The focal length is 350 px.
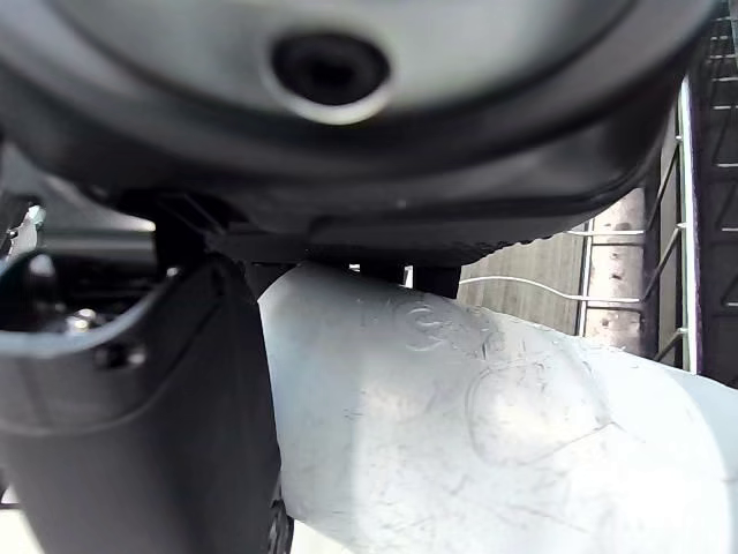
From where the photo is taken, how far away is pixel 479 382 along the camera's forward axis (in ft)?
0.25

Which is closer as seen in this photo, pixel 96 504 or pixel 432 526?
pixel 96 504

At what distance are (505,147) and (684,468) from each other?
0.226 feet

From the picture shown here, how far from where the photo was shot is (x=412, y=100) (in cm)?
4.6

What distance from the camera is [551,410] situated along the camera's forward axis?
71 mm

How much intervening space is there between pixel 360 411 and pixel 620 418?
5.3 centimetres

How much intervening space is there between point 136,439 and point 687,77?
0.895 feet

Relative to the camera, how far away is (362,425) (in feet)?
0.25

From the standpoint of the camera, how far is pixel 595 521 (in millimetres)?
65

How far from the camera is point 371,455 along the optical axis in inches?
2.91

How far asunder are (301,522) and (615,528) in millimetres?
63

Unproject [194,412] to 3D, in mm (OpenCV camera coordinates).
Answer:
(-26, 18, 53)

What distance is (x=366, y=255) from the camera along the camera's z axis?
109mm

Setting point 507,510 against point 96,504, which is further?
point 507,510

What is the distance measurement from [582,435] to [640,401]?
0.01m

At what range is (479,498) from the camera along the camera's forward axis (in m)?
0.07

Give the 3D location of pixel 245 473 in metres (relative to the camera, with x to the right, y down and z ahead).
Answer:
(-0.023, 0.034, 0.064)

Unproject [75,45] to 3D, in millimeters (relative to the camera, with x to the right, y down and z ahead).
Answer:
(-33, -27, 39)

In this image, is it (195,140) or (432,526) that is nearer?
(195,140)

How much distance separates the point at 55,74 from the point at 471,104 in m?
0.05

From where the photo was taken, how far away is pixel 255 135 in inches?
1.88
